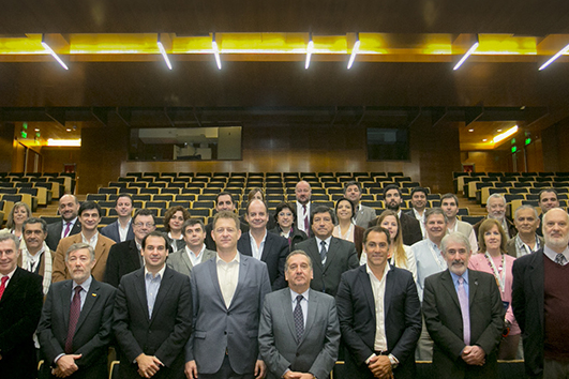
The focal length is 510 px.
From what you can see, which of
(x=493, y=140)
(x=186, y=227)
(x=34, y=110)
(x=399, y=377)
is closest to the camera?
(x=399, y=377)

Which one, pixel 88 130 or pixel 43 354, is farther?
pixel 88 130

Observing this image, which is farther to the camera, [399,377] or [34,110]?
[34,110]

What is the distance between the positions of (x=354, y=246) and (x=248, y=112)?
8.44 m

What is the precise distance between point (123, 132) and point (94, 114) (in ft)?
4.48

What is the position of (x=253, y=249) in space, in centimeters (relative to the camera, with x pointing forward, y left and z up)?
(327, 21, -39)

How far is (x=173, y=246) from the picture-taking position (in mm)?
3317

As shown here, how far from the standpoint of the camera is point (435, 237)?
3281 mm

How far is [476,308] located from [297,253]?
2.90 ft

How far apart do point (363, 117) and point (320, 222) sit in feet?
28.5

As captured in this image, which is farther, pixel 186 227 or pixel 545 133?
pixel 545 133

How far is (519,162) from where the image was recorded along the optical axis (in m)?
14.8

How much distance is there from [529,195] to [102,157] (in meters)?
8.92

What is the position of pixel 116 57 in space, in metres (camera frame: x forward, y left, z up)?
(7.46, 2.57, 2.01)

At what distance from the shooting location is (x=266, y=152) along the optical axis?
38.8 feet

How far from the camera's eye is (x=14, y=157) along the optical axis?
1236 cm

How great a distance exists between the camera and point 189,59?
7.57 m

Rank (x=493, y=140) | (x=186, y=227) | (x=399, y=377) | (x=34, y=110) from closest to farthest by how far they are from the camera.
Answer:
(x=399, y=377) → (x=186, y=227) → (x=34, y=110) → (x=493, y=140)

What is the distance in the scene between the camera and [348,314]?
2551mm

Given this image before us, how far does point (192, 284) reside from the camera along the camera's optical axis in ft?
8.54

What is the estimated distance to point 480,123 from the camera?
41.3 feet

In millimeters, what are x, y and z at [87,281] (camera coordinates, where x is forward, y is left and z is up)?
(2505, 997, -461)

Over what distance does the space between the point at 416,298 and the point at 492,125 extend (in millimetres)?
11570
